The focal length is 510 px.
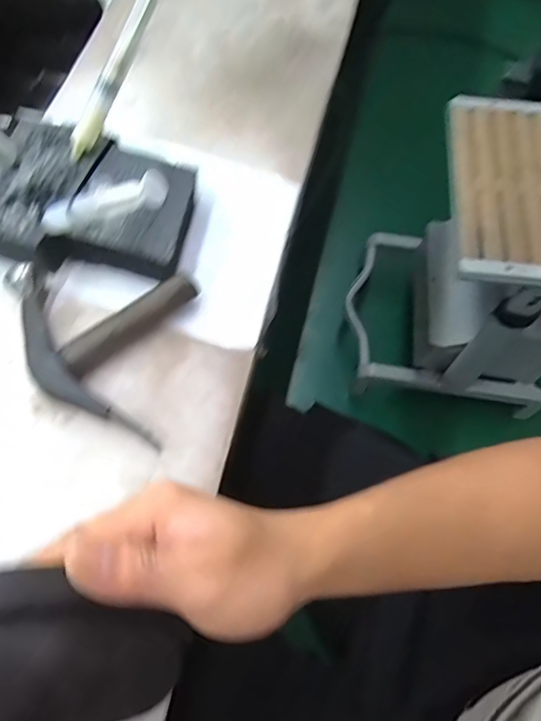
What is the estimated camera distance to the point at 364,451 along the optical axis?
0.561 meters

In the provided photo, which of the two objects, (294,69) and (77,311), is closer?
(77,311)

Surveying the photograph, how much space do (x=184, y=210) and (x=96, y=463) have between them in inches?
8.17

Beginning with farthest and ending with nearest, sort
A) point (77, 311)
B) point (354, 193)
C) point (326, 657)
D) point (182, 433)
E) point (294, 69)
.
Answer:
1. point (354, 193)
2. point (294, 69)
3. point (326, 657)
4. point (77, 311)
5. point (182, 433)

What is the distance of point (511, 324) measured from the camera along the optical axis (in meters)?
0.870

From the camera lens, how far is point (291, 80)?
51.8cm

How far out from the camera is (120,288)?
1.308 ft

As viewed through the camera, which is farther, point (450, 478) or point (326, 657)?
point (326, 657)

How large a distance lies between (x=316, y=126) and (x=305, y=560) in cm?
40.8

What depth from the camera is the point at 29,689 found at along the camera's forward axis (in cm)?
18.3

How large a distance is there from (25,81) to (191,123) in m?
0.240

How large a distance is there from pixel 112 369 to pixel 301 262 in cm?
94.9

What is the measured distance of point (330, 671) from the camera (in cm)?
47.2

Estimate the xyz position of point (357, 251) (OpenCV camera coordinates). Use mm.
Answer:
(206, -257, 1260)

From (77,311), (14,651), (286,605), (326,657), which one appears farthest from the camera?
(326,657)

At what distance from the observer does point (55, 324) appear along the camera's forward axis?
37.7 centimetres

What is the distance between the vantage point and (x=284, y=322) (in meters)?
1.235

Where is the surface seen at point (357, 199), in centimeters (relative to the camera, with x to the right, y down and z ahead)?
(19.2, -35.6, 118.4)

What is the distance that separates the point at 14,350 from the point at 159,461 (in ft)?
0.460

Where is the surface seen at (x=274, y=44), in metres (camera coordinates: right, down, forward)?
(0.003, -0.311, 0.529)

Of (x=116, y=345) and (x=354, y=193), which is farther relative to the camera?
(x=354, y=193)

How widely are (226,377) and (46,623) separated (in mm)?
202

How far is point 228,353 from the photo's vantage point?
0.376 meters
